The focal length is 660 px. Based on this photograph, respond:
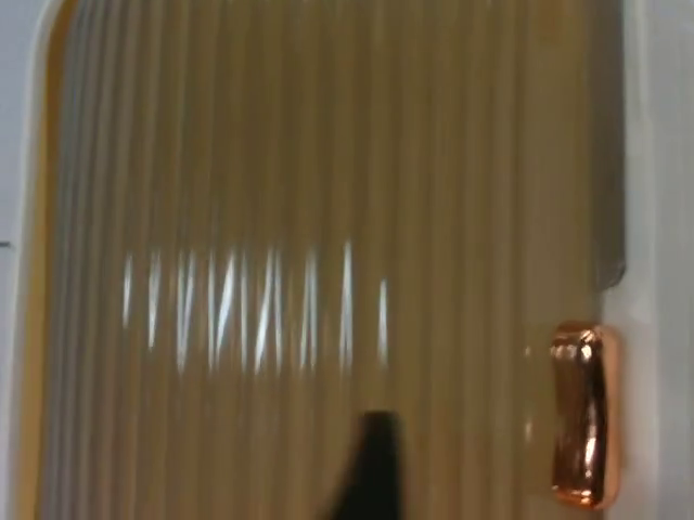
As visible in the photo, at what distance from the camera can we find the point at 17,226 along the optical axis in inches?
16.46

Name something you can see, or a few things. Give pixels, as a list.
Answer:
- shiny copper-coloured clasp (585, 416)
- lid (326, 217)
